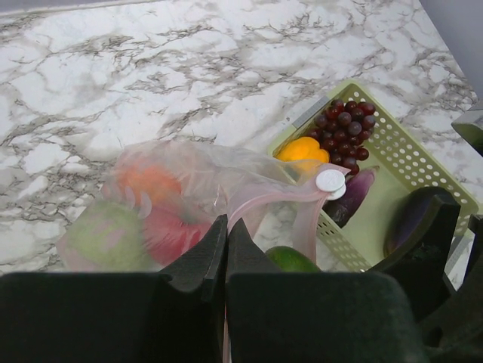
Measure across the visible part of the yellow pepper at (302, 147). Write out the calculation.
True size: about 3.4 cm
Endpoints: (302, 159), (303, 137)
Size in the image = sqrt((303 - 302)^2 + (159 - 137)^2) = 22 px
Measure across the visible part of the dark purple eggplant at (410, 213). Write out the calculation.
True size: about 11.6 cm
Endpoints: (385, 238), (440, 186)
Size in the image = sqrt((440 - 385)^2 + (238 - 186)^2) = 76 px
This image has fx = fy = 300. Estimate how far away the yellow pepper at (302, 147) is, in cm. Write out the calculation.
Depth = focal length * true size / size in the image = 300 * 3.4 / 22 = 46.4 cm
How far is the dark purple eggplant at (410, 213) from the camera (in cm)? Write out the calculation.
Depth = focal length * true size / size in the image = 300 * 11.6 / 76 = 45.8 cm
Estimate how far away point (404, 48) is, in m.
0.640
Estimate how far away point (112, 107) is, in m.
0.457
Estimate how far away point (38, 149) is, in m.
0.415
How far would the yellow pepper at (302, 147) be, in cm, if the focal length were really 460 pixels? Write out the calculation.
Depth = focal length * true size / size in the image = 460 * 3.4 / 22 = 71.1 cm
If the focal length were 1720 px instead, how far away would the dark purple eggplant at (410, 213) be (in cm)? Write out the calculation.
Depth = focal length * true size / size in the image = 1720 * 11.6 / 76 = 262.5 cm
